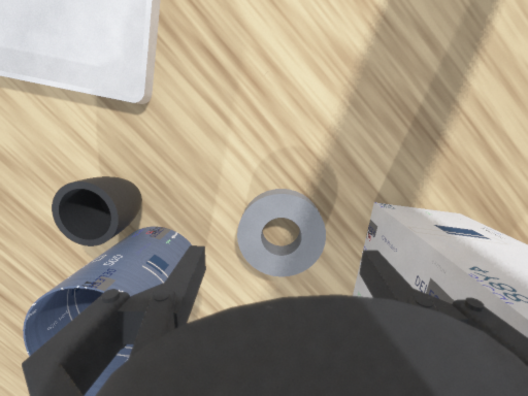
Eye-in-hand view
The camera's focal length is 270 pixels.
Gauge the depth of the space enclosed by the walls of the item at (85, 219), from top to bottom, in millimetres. 39
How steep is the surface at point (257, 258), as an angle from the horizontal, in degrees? 0
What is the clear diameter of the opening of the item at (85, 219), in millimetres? 37
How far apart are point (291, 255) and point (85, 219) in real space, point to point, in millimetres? 161
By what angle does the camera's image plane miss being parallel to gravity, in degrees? 76
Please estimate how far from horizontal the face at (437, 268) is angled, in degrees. 90
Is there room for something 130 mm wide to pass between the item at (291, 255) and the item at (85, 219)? no
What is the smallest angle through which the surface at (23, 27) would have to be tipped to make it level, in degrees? 0
